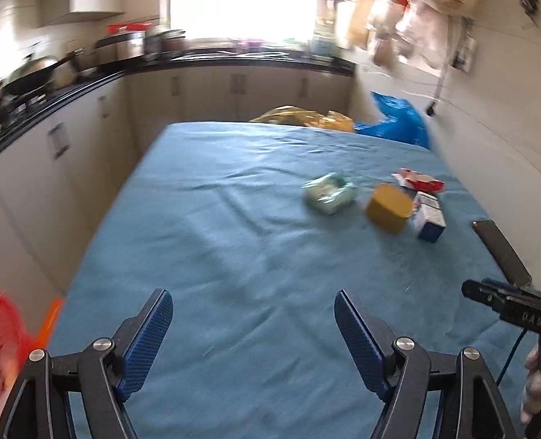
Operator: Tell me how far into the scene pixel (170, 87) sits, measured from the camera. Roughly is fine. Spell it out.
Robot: Fifty-two inches
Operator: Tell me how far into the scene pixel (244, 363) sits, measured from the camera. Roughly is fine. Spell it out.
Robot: Seven inches
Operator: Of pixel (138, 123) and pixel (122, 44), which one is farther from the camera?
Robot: Pixel (138, 123)
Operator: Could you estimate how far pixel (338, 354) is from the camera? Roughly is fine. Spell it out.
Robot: Seven inches
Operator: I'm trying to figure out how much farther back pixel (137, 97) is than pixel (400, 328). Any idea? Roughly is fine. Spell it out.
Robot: Forty-four inches
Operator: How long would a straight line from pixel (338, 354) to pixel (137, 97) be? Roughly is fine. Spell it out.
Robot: Sixty-seven inches
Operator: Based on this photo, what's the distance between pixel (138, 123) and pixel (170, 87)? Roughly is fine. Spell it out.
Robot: Fourteen inches
